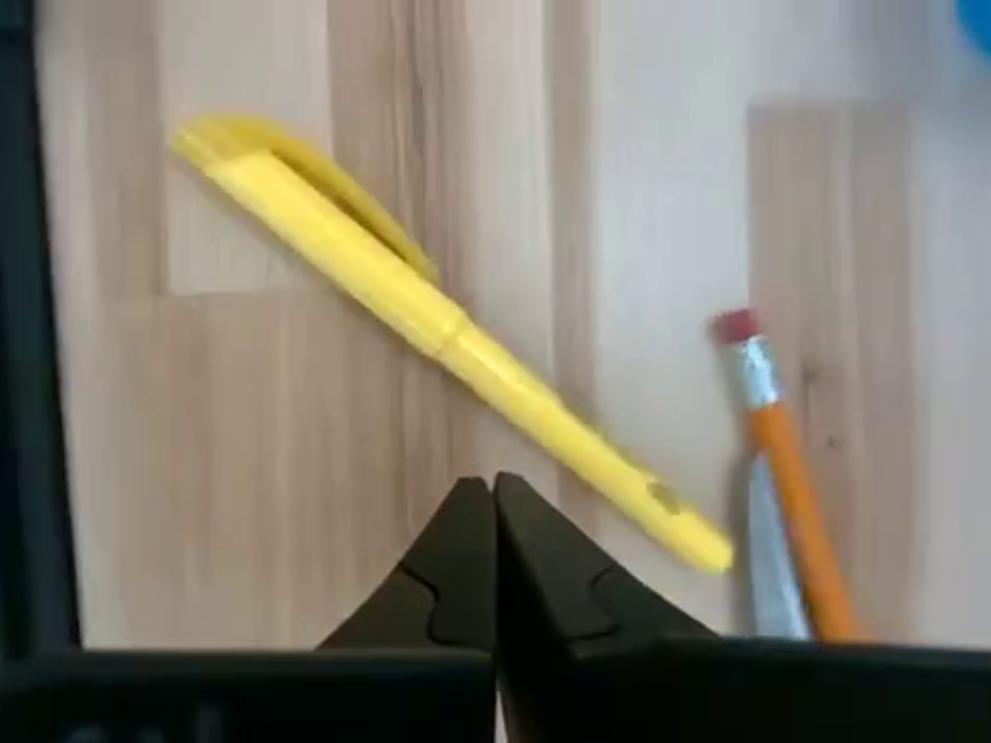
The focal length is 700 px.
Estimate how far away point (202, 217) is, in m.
0.129
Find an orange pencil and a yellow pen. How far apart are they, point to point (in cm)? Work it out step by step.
Orange pencil: at (736, 325), depth ~ 14.0 cm
Yellow pen: at (264, 168), depth ~ 12.3 cm
Offset across the image ~ 9.6 cm
Depth offset = 14.0 - 12.3 = 1.7 cm
Straight-line distance = sqrt(offset across the image**2 + depth offset**2) = sqrt(9.6**2 + 1.7**2) = 9.7 cm
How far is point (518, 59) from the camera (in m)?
0.134
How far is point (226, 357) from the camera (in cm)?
13.1
